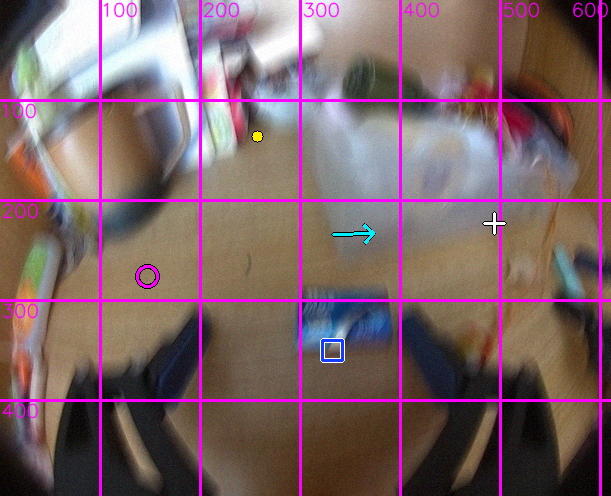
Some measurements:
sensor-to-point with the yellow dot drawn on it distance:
9.1 in
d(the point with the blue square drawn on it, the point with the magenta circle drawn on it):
5.0 in
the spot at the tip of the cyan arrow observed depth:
4.6 in
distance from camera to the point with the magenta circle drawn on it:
5.2 in
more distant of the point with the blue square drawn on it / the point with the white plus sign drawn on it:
the point with the white plus sign drawn on it
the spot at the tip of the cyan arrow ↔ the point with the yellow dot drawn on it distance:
7.2 in
